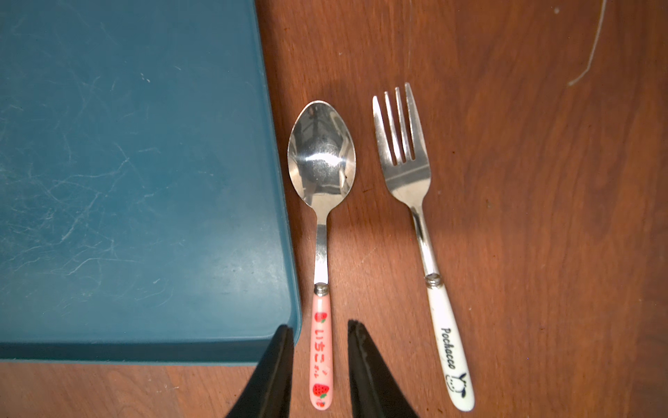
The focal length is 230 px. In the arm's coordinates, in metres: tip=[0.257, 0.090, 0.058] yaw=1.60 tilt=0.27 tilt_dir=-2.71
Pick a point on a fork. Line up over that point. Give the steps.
Fork: at (407, 171)
Going straight down, the gripper lands at: (332, 283)
Offset right in the image: about 0.038 m
Offset up in the image: about 0.060 m
Image right, in the arm's axes = (cos(yaw), sin(yaw)) = (cos(1.60), sin(1.60)) = (-0.029, 1.000)
Image up, in the arm's axes = (-sin(yaw), cos(yaw)) = (-1.000, -0.029)
Move = offset right * image right + offset up * image up = 0.038 * (-0.029, 1.000) + 0.060 * (-1.000, -0.029) = (-0.061, 0.036) m
Target = tip + move = (0.257, 0.090) + (-0.061, 0.036) = (0.196, 0.126) m
Distance to move = sqrt((-0.061)^2 + 0.036^2) = 0.071 m
Lined up already (within 0.02 m)? 0.071 >= 0.02, so no
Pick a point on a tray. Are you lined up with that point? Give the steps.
Tray: at (147, 262)
Going straight down, the gripper lands at: (332, 283)
Offset right in the image: about -0.120 m
Offset up in the image: about 0.003 m
Image right, in the arm's axes = (cos(yaw), sin(yaw)) = (cos(1.60), sin(1.60)) = (-0.029, 1.000)
Image up, in the arm's axes = (-sin(yaw), cos(yaw)) = (-1.000, -0.029)
Move = offset right * image right + offset up * image up = -0.120 * (-0.029, 1.000) + 0.003 * (-1.000, -0.029) = (0.000, -0.120) m
Target = tip + move = (0.257, 0.090) + (0.000, -0.120) = (0.257, -0.030) m
Distance to move = sqrt(0.000^2 + (-0.120)^2) = 0.120 m
Lined up (within 0.02 m)? 0.120 >= 0.02, so no
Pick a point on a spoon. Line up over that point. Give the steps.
Spoon: at (321, 150)
Going straight down, the gripper lands at: (332, 283)
Offset right in the image: about -0.005 m
Offset up in the image: about 0.069 m
Image right, in the arm's axes = (cos(yaw), sin(yaw)) = (cos(1.60), sin(1.60)) = (-0.029, 1.000)
Image up, in the arm's axes = (-sin(yaw), cos(yaw)) = (-1.000, -0.029)
Move = offset right * image right + offset up * image up = -0.005 * (-0.029, 1.000) + 0.069 * (-1.000, -0.029) = (-0.069, -0.007) m
Target = tip + move = (0.257, 0.090) + (-0.069, -0.007) = (0.188, 0.083) m
Distance to move = sqrt((-0.069)^2 + (-0.007)^2) = 0.069 m
Lined up already (within 0.02 m)? 0.069 >= 0.02, so no
